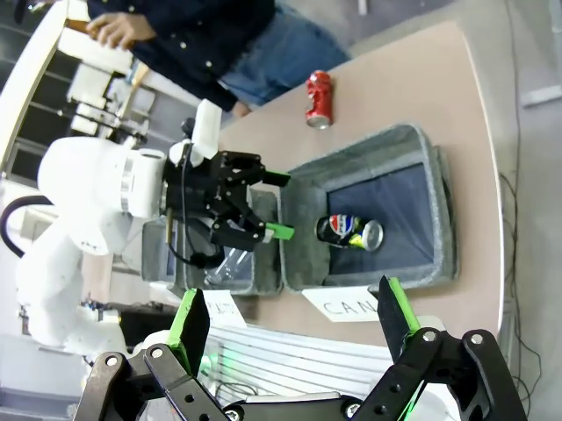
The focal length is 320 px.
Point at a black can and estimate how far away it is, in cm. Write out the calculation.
Pixel: (344, 231)
Edges: (347, 247), (351, 216)
Apparent size = sqrt((351 - 347)^2 + (247 - 216)^2) = 31 px
Actual size ≈ 5.3 cm
Distance = focal length * actual size / apparent size = 320 * 5.3 / 31 = 54.7 cm
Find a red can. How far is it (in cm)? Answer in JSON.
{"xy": [319, 83], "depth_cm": 67.0}
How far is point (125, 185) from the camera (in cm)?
33.4
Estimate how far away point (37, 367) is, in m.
3.696
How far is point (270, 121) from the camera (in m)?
0.845
